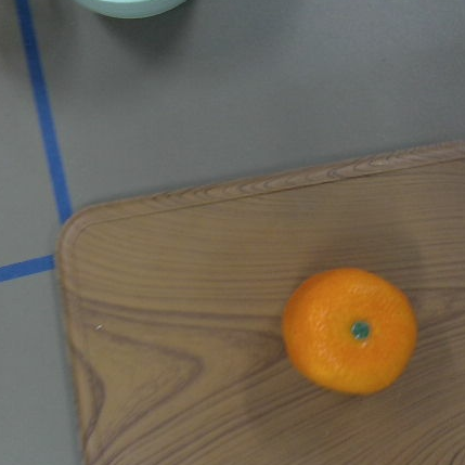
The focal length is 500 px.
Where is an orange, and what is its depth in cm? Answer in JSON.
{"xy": [348, 321], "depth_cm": 26.7}
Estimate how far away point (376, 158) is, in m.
0.330
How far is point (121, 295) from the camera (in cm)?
32.7
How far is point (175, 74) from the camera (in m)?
0.355
